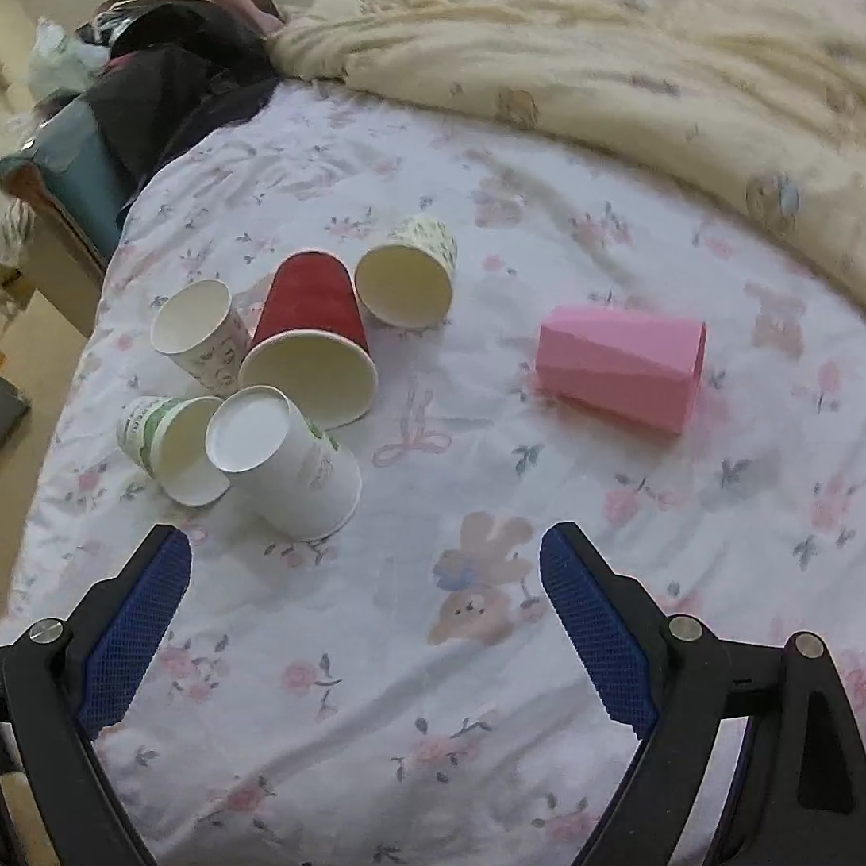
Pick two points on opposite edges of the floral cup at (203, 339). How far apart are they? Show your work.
Actual size: about 6.0 cm
Endpoints: (181, 368), (233, 302)
Size in the image = sqrt((233 - 181)^2 + (368 - 302)^2) = 84 px
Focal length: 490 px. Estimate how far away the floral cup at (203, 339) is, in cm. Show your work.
Distance from the camera = focal length * actual size / size in the image = 490 * 6.0 / 84 = 35.0 cm
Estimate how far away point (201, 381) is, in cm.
36.3
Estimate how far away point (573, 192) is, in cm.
37.2
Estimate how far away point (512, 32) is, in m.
0.451
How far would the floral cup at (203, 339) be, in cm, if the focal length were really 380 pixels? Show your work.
Distance from the camera = focal length * actual size / size in the image = 380 * 6.0 / 84 = 27.1 cm
